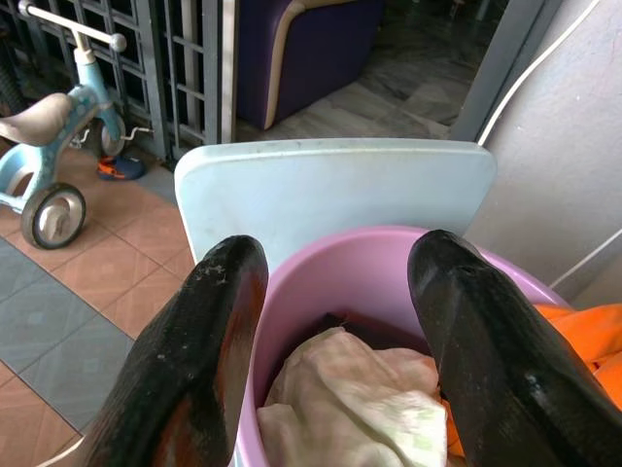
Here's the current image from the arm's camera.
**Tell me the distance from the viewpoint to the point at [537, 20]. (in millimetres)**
621 millimeters

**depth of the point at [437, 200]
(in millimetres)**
462 millimeters

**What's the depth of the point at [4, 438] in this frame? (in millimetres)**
720 millimeters

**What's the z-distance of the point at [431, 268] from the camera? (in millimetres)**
89 millimeters

